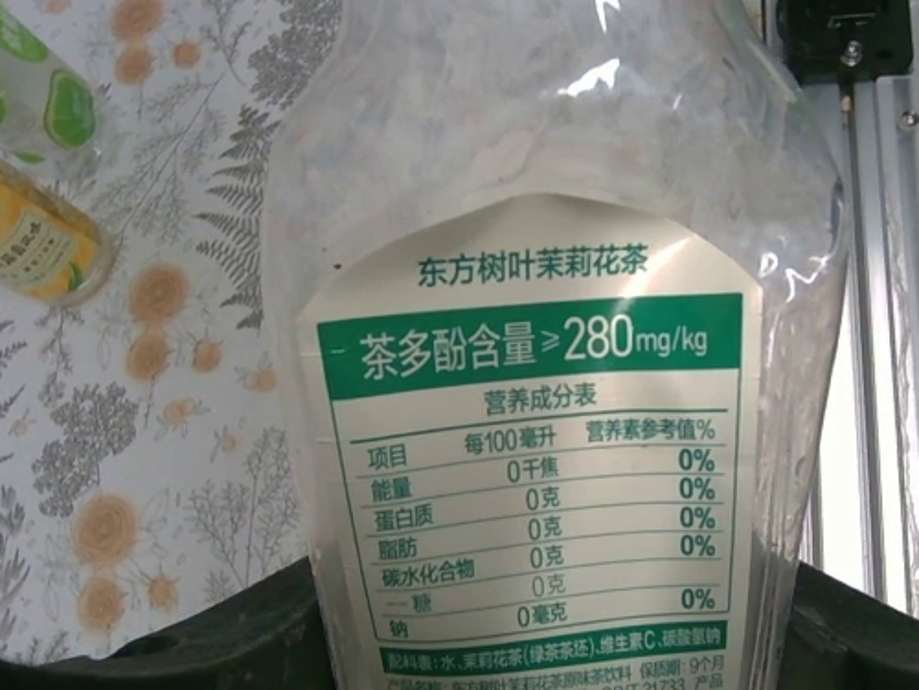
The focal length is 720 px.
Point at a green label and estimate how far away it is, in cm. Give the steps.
Pixel: (431, 350)
Endpoints: (324, 361), (742, 327)
Apparent size = sqrt((742 - 324)^2 + (361 - 327)^2) = 419 px
Physical size: about 4.0 cm
Depth = focal length * physical size / apparent size = 720 * 4.0 / 419 = 6.9 cm
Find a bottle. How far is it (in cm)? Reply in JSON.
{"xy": [552, 271], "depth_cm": 6.7}
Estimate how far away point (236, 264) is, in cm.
44.6
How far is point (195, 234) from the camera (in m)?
0.46
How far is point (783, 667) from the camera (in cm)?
8.2
